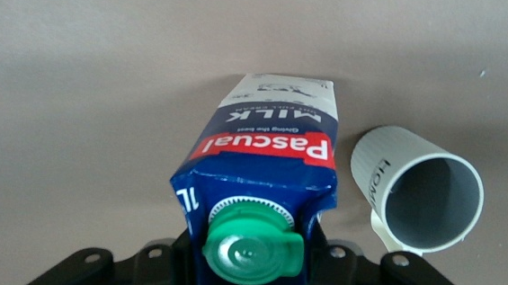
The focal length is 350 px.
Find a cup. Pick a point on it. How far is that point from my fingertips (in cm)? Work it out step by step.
Where the fingertips would meet: at (257, 237), depth ≈ 16.4 cm
Cup: at (443, 204), depth ≈ 30.2 cm
Forward = object depth - fingertip depth = 30.2 - 16.4 = 13.8 cm
Right of the fingertips ≈ 15.3 cm
Down from the fingertips ≈ 2.4 cm
Total distance = √(forward² + right² + down²) = √(13.8² + 15.3² + 2.4²) = 20.7 cm
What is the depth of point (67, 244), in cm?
34.8
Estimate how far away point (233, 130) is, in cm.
15.6
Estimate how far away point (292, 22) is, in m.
0.324
